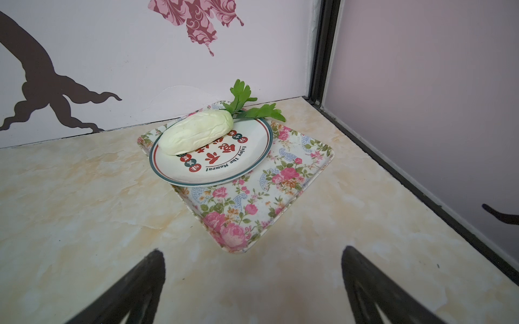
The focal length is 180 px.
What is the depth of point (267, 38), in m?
0.403
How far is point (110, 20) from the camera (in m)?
0.331
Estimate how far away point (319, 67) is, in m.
0.462
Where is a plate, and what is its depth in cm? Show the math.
Position in the image: (217, 163)
Edges: (151, 167), (271, 144)
Apparent size = √((271 − 151)² + (167 − 144)²) = 122 px
Real size ≈ 19.0 cm
Distance = focal length × real size ÷ apparent size = 180 × 19.0 ÷ 122 = 28.0 cm
